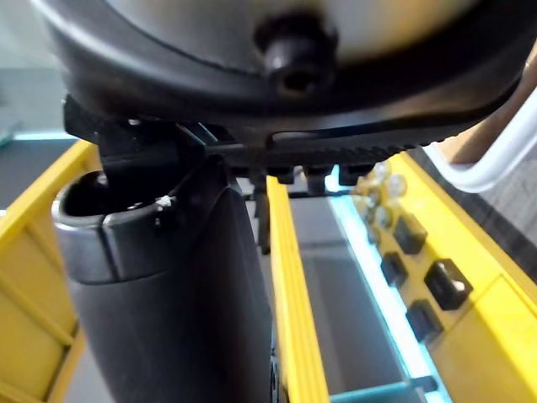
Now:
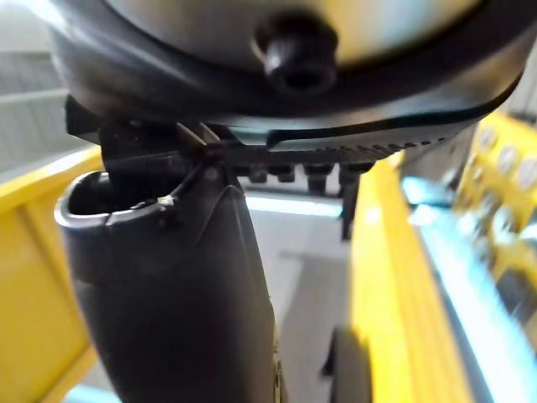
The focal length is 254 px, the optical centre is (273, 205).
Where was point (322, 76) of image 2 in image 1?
on the gripper
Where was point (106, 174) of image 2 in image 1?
on the gripper
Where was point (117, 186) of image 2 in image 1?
on the gripper
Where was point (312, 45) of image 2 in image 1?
on the gripper
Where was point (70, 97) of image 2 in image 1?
on the gripper
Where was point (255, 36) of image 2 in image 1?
on the gripper
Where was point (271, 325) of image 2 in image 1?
on the gripper
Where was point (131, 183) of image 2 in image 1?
on the gripper
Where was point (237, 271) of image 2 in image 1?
on the gripper
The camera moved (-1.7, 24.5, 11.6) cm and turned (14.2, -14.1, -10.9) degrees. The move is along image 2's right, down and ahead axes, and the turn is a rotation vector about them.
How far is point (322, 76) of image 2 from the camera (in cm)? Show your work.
In image 1: it moves with the camera, so can't triangulate
Estimated depth ≈ 4.7 cm
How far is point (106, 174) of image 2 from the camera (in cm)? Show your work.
In image 1: it moves with the camera, so can't triangulate
Estimated depth ≈ 7.0 cm
